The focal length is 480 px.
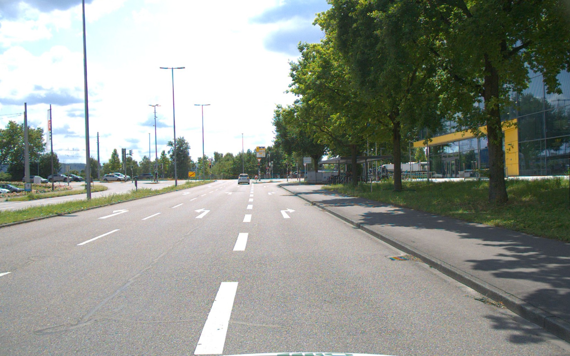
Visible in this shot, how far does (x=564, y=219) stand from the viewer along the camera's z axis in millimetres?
11854

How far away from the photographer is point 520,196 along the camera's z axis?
1896 cm

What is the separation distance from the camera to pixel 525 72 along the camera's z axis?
66.9ft

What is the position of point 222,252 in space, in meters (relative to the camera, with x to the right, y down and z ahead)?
(-1.38, 1.51, 9.89)

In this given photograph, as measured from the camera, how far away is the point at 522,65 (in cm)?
2014

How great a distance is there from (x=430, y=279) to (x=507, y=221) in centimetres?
634

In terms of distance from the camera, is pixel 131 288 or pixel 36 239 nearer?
pixel 131 288

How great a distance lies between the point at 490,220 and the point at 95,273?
10.1m

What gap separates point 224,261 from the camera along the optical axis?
8786mm

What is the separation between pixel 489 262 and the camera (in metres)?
7.75

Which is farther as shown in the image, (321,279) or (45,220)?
(45,220)

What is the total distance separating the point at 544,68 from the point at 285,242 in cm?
1351

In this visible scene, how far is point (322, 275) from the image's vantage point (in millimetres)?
7514

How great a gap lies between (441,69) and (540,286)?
49.9 ft

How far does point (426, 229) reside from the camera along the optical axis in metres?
12.2

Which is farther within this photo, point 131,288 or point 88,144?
point 88,144

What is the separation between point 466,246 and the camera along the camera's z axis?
940 cm

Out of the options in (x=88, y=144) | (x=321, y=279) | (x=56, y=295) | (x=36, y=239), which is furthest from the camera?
(x=88, y=144)

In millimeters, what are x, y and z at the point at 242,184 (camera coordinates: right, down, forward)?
(-7005, 1318, 71939)

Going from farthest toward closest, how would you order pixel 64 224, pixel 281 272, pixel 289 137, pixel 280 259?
pixel 289 137 > pixel 64 224 > pixel 280 259 > pixel 281 272

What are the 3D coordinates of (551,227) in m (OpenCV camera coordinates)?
(6.14, 1.18, 11.23)

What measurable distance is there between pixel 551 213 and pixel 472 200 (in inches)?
222

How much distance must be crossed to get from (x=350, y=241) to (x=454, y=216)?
510 centimetres
